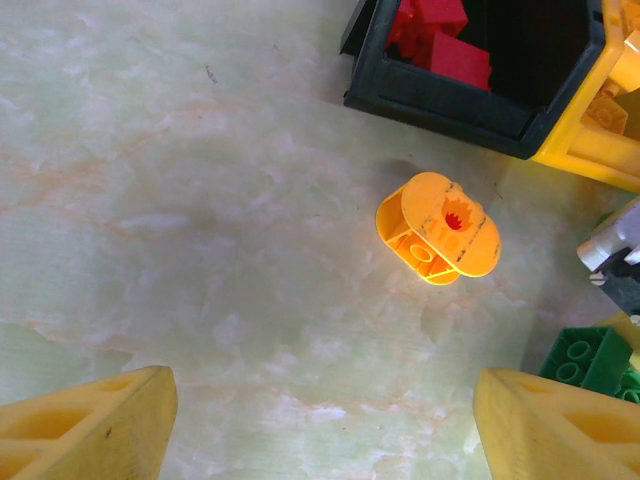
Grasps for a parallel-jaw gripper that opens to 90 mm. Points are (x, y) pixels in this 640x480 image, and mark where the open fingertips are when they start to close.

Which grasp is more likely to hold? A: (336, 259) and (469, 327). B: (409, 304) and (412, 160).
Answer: B

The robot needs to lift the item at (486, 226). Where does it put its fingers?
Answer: [[378, 187], [467, 289]]

